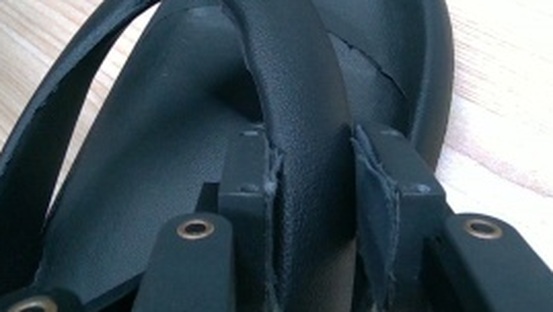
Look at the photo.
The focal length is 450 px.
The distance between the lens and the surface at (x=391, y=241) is 74 mm.
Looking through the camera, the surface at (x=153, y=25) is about 176 mm away.
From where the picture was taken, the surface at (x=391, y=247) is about 74 mm away.
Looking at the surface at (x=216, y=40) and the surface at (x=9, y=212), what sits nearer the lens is the surface at (x=9, y=212).
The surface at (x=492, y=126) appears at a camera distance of 148 mm.
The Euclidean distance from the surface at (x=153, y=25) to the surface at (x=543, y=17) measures 148 mm.
